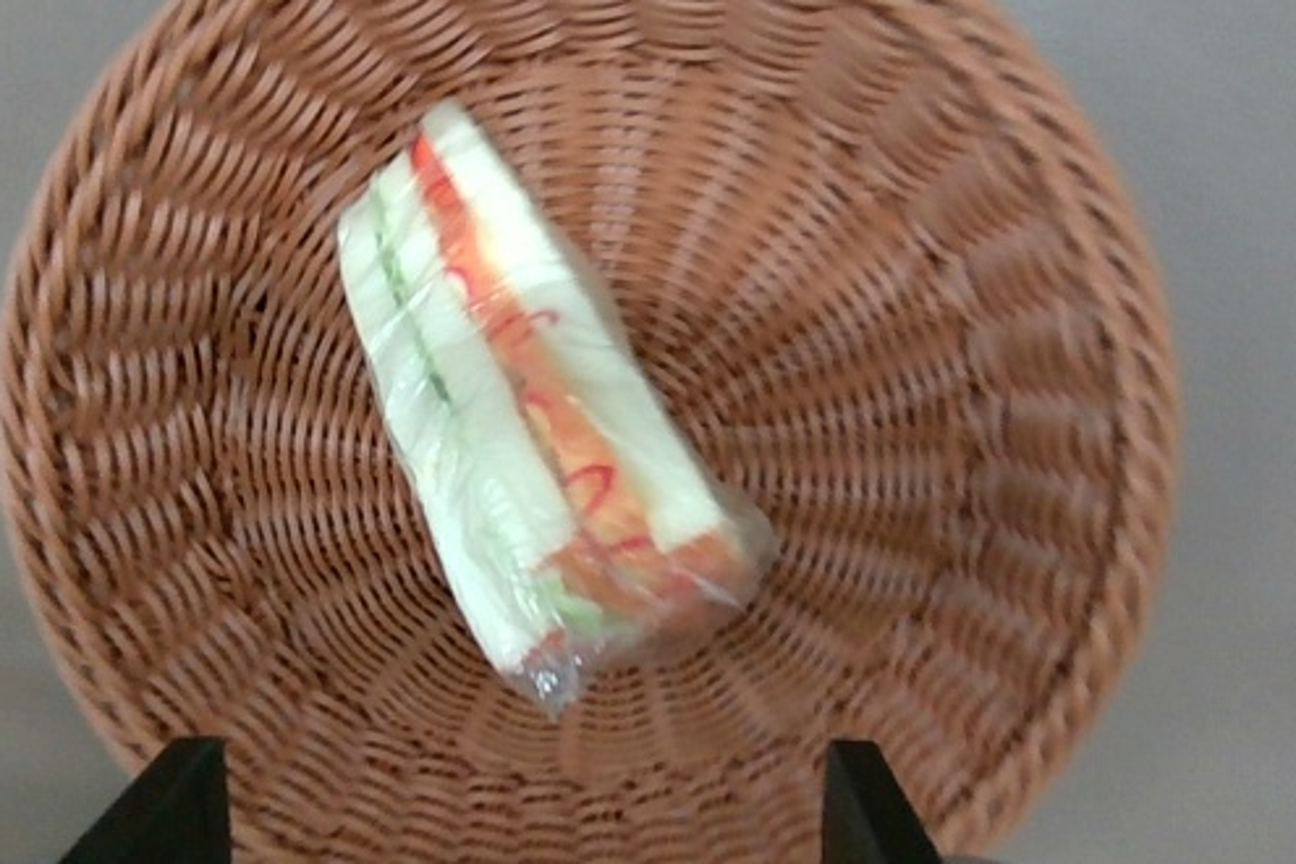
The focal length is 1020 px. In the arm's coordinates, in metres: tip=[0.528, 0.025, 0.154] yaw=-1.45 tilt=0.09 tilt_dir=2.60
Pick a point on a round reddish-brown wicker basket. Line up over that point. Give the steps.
Round reddish-brown wicker basket: pixel (917, 181)
Spot straight below the gripper: (542, 716)
Error right in the image ≈ 0.086 m
Error up in the image ≈ 0.089 m
Image right, in the arm's axes = (cos(yaw), sin(yaw)) = (cos(-1.45), sin(-1.45)) = (0.121, -0.993)
Image up, in the arm's axes = (-sin(yaw), cos(yaw)) = (0.993, 0.121)
Move = error right × image right + error up × image up = 0.086 × (0.121, -0.993) + 0.089 × (0.993, 0.121) = (0.099, -0.075) m
New position = tip + move = (0.528, 0.025) + (0.099, -0.075) = (0.627, -0.050) m
Length of the move = √(0.099² + (-0.075)²) = 0.124 m
Lined up before moving (within 0.02 m)? 0.124 ≥ 0.02, so no
